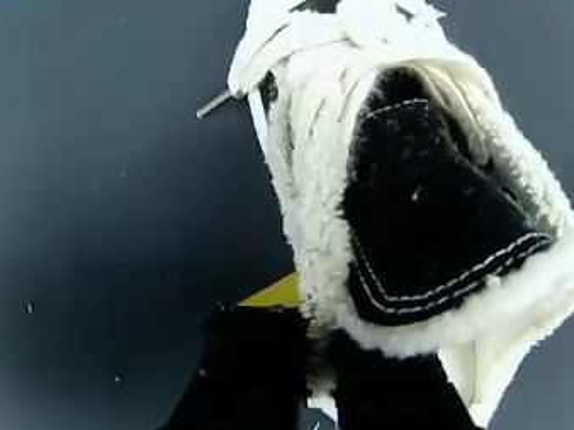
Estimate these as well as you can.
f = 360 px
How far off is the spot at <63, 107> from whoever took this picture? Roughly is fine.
18 centimeters
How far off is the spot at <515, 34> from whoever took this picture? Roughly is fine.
17 centimeters
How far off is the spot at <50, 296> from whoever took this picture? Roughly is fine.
18 centimeters
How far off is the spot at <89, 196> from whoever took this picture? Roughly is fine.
18 centimeters
